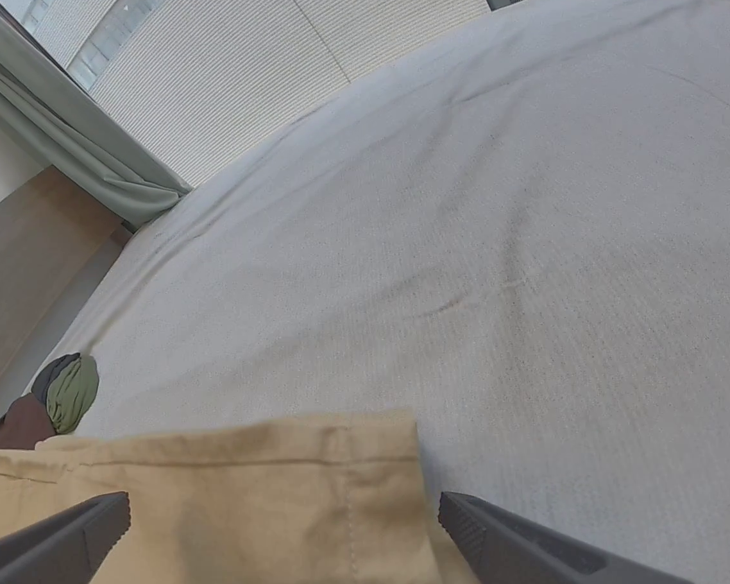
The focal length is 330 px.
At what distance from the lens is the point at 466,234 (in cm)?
21.0

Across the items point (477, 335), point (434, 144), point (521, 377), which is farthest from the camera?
point (434, 144)

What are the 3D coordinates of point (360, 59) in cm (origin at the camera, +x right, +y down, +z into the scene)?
(2.2, -77.8, 101.4)

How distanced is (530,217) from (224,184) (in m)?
0.782

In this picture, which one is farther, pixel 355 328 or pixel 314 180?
pixel 314 180

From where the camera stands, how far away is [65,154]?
85.5 centimetres

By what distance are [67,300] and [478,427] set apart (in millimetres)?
1260

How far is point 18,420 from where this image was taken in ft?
1.030

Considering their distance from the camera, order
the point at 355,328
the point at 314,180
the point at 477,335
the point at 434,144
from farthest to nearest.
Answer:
the point at 314,180 → the point at 434,144 → the point at 355,328 → the point at 477,335

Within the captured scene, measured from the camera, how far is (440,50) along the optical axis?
66.4 cm

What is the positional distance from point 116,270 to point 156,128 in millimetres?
584

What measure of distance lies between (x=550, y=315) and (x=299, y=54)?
1.187m

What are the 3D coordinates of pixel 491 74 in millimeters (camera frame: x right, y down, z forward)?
(179, -285, 403)

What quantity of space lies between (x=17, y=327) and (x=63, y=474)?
0.985 metres

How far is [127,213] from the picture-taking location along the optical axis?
3.450 feet

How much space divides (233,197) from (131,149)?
0.737 m

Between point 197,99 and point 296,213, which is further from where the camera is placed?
point 197,99

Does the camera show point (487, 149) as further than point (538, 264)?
Yes

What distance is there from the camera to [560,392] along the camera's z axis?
0.394 ft

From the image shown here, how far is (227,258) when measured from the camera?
1.285 feet

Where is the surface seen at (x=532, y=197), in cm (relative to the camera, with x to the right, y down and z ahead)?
(10.6, -5.9, 20.4)

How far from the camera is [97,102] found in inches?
35.32

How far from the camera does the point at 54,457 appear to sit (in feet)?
0.422
